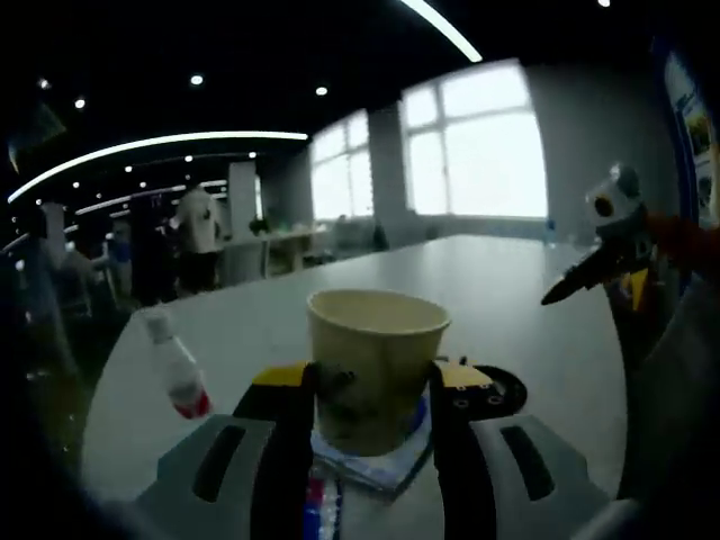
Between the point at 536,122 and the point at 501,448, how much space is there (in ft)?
8.639

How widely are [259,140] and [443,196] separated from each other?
413.4cm

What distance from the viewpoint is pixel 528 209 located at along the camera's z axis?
1909mm

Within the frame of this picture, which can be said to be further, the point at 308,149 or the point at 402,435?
the point at 308,149

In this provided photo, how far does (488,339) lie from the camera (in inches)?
15.82

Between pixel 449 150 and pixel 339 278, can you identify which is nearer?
pixel 339 278

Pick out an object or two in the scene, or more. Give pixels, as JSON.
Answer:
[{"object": "beige paper cup", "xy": [377, 326]}, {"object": "small plastic bottle", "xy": [174, 377]}]

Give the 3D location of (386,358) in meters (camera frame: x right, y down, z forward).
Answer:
(0.007, 0.035, 0.084)

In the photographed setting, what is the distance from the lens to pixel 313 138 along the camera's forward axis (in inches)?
166.50

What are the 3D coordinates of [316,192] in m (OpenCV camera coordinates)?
(-1.013, -1.369, 4.405)

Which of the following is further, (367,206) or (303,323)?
(367,206)

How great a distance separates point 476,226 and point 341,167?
8.107ft

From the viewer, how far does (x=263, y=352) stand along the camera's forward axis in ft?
1.337

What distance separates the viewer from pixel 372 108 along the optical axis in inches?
118.35

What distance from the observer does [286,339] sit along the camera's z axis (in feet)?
1.519

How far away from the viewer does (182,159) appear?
11.077 ft

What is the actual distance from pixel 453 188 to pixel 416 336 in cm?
271.1

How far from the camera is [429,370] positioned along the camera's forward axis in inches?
3.83
